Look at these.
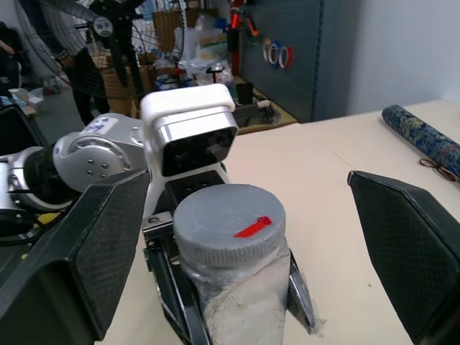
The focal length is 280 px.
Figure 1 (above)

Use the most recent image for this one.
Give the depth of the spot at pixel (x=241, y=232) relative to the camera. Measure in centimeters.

9.1

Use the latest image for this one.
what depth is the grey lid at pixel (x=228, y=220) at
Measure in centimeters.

9.7

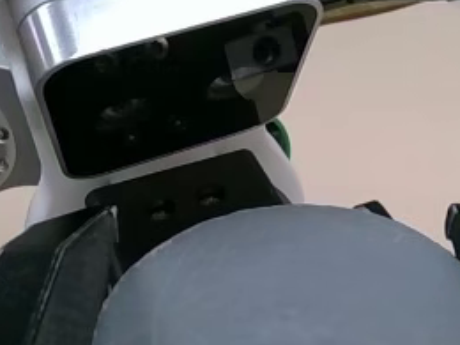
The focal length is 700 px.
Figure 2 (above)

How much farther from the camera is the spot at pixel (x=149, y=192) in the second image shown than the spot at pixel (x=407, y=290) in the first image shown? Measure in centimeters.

6.3

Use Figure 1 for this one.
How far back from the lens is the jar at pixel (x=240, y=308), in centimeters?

10.0

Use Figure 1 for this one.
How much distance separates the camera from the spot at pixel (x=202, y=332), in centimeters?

10.2

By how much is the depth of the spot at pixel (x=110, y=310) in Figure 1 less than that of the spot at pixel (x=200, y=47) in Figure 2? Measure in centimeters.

2.9

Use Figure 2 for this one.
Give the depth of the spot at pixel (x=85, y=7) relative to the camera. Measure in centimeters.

9.4

